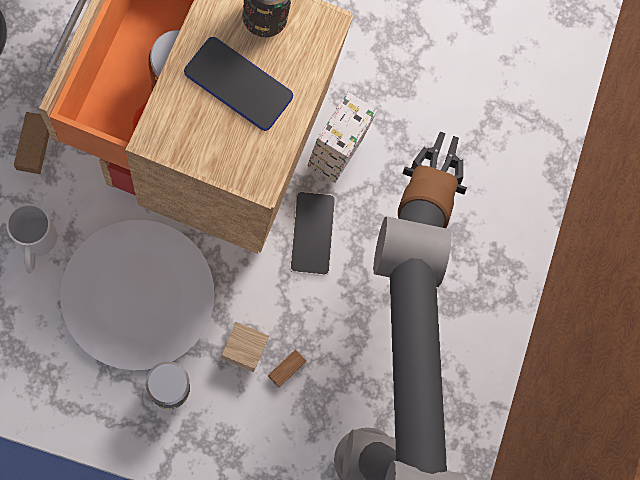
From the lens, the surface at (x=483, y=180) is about one hundred eighty-nine centimetres away.
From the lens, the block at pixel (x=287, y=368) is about one hundred seventy-six centimetres away.
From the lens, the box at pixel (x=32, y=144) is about one hundred seventy-eight centimetres away.
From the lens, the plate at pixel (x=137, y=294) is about one hundred seventy-eight centimetres away.
